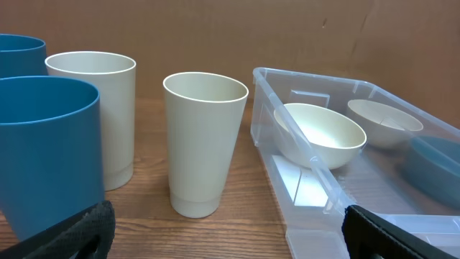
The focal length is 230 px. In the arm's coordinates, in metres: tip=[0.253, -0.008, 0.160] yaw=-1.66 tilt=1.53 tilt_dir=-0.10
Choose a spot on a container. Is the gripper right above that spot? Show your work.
Container: at (374, 183)
Going straight down, the gripper lands: below the picture
Error right in the picture ≈ 0.291 m
Error up in the picture ≈ 0.253 m
Picture right, in the arm's axes = (cos(yaw), sin(yaw)) = (cos(-1.66), sin(-1.66)) = (-0.089, -0.996)
Picture up, in the arm's axes = (-sin(yaw), cos(yaw)) = (0.996, -0.089)
Move = error right × picture right + error up × picture up = 0.291 × (-0.089, -0.996) + 0.253 × (0.996, -0.089) = (0.226, -0.312) m
Target = tip + move = (0.253, -0.008) + (0.226, -0.312) = (0.479, -0.320) m
Length of the move = √(0.226² + (-0.312)²) = 0.385 m
Lined up (within 0.02 m)? 0.385 ≥ 0.02, so no
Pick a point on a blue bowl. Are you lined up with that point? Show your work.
Blue bowl: at (432, 165)
Going straight down, the gripper lands: below the picture
Error right in the picture ≈ 0.343 m
Error up in the picture ≈ 0.229 m
Picture right, in the arm's axes = (cos(yaw), sin(yaw)) = (cos(-1.66), sin(-1.66)) = (-0.089, -0.996)
Picture up, in the arm's axes = (-sin(yaw), cos(yaw)) = (0.996, -0.089)
Move = error right × picture right + error up × picture up = 0.343 × (-0.089, -0.996) + 0.229 × (0.996, -0.089) = (0.198, -0.362) m
Target = tip + move = (0.253, -0.008) + (0.198, -0.362) = (0.451, -0.370) m
Length of the move = √(0.198² + (-0.362)²) = 0.413 m
Lined up (within 0.02 m)? 0.413 ≥ 0.02, so no
